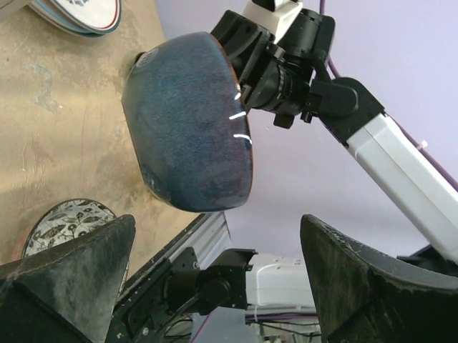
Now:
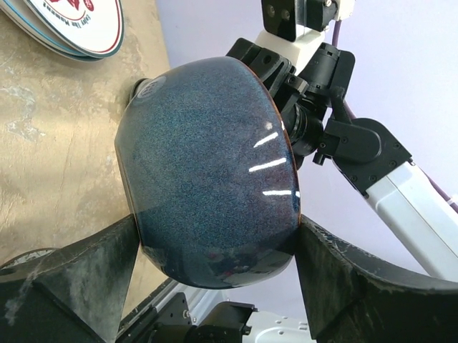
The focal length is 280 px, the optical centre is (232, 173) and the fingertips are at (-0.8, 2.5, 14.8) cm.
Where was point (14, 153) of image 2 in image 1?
[40, 123]
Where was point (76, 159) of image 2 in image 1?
[91, 128]
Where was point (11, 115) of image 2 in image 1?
[33, 90]
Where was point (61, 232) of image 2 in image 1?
[86, 191]
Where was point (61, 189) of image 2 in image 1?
[81, 154]
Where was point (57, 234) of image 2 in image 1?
[82, 192]
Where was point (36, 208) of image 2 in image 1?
[63, 170]
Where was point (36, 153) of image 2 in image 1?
[58, 123]
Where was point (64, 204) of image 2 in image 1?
[85, 167]
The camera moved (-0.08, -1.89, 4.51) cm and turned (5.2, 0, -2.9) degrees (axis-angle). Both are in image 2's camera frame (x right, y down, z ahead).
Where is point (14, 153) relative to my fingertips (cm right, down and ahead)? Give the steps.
In image 1: (40, 123)
Lens distortion: small
Corrected for the turn = (40, 123) rotated by (-5.2, 0, 2.9) degrees = (45, 139)
Parallax in x = 45 - 14 = 31 px
Pixels from centre = 45 - 232 = -187 px
Depth = (focal length * move right - pixels from centre * move ahead) / parallax = (280 * (-0.08) - (-187) * 4.51) / 31 = (-22.4 - (-843.37)) / 31 = 820.97 / 31 = 26.5 cm
Right of the camera: about -21.0 cm
Down from the camera: about -1.9 cm
From the fingertips = (right, down, depth) - fingertips = (-21.0, -1.9, 26.5) - (-0.8, 2.5, 14.8) = (-20.2, -4.4, 11.7) cm
Is that point where the fingertips would close? no
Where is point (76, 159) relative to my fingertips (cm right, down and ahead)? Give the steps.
In image 1: (91, 128)
Lens distortion: small
Corrected for the turn = (91, 128) rotated by (-5.2, 0, 2.9) degrees = (94, 147)
Parallax in x = 94 - 76 = 18 px
Pixels from centre = 94 - 232 = -138 px
Depth = (focal length * move right - pixels from centre * move ahead) / parallax = (280 * (-0.08) - (-138) * 4.51) / 18 = (-22.4 - (-622.38)) / 18 = 599.98 / 18 = 33.3 cm
Right of the camera: about -18.8 cm
Down from the camera: about -1.7 cm
From the fingertips = (right, down, depth) - fingertips = (-18.8, -1.7, 33.3) - (-0.8, 2.5, 14.8) = (-18.0, -4.2, 18.5) cm
Is that point where the fingertips would close? no
